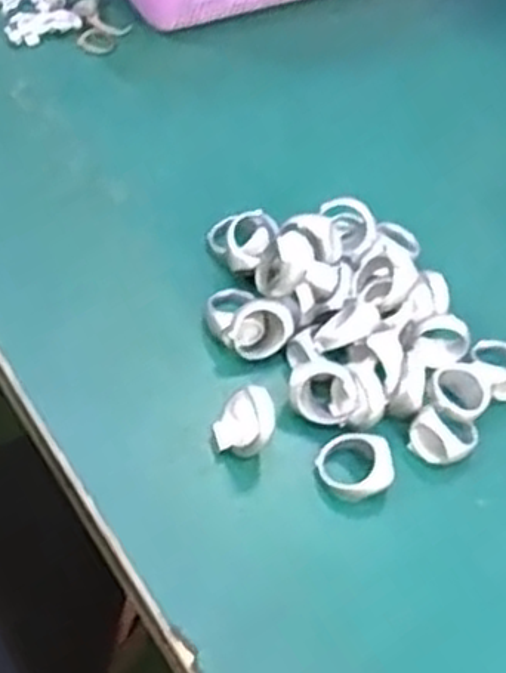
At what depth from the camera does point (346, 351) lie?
15.53 inches

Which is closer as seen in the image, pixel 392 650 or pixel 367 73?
pixel 392 650

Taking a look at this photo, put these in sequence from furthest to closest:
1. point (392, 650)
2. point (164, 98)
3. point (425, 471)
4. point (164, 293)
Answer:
1. point (164, 98)
2. point (164, 293)
3. point (425, 471)
4. point (392, 650)

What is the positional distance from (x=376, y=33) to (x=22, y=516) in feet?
1.161

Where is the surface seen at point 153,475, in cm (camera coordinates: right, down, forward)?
(-3.9, 5.3, 37.1)

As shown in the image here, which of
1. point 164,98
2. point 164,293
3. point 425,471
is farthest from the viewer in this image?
point 164,98

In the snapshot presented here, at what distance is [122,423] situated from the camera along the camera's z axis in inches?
15.22

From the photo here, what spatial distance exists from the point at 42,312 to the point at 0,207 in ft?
0.194

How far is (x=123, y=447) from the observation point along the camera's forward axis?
381mm

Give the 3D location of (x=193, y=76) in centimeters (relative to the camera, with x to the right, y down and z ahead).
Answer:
(-3.2, -13.9, 50.0)

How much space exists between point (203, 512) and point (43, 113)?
0.225 m

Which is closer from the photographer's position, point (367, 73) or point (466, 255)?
point (466, 255)

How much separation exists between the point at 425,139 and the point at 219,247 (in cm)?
13.9

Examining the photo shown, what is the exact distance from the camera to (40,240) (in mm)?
429

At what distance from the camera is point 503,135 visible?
1.644 ft

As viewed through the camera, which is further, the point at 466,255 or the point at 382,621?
the point at 466,255

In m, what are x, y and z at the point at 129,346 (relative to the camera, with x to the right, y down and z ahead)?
(-0.053, 0.004, 0.406)

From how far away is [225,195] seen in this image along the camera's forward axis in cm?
44.9

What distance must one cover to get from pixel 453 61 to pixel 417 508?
274mm

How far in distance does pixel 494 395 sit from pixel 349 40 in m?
0.239

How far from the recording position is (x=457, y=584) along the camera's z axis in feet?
1.167

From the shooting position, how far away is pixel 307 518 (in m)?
0.365

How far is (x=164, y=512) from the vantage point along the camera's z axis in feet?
1.194
